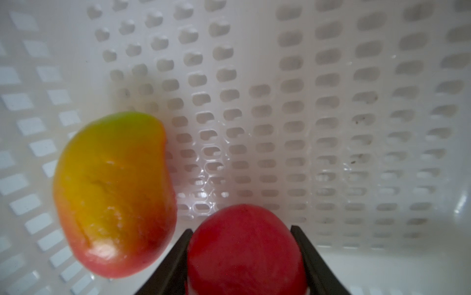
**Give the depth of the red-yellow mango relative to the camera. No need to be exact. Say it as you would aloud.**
Sixty-nine millimetres.

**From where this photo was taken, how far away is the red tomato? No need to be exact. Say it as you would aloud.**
Sixty-four millimetres.

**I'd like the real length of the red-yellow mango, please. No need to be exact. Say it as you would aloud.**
Seventy-three millimetres.

